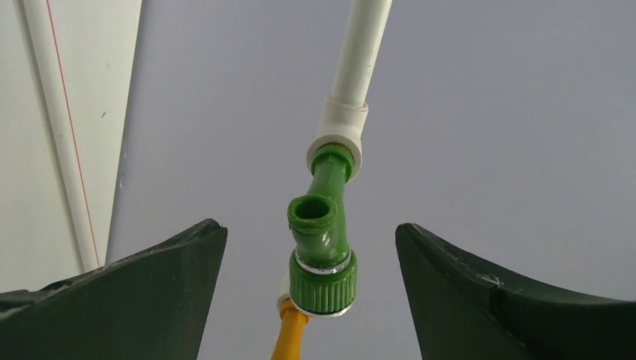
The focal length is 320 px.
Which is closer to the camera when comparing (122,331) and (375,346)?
(122,331)

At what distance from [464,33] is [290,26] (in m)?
0.34

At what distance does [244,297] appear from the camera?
693 mm

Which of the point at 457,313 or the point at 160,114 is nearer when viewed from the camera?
the point at 457,313

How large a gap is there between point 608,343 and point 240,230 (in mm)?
668

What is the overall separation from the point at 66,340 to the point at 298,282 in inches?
4.70

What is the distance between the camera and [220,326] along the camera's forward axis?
27.51 inches

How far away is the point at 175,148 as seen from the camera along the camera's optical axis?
66.0cm

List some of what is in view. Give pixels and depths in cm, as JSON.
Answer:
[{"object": "orange faucet", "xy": [289, 341], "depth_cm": 25.5}, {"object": "green faucet", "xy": [322, 251], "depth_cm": 14.6}]

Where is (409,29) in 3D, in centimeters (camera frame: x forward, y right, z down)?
(62.9, 18.5, -29.1)

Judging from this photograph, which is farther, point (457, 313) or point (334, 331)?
point (334, 331)

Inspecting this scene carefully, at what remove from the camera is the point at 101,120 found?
56.6 centimetres

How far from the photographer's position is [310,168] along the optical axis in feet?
0.69

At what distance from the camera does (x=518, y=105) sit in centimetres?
63.9

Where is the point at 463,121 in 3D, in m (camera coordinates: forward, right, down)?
(0.644, 0.297, -0.113)

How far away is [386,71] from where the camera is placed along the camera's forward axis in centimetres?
63.5

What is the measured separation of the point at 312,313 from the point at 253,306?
1.903 ft

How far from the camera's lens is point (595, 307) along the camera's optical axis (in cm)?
4.7
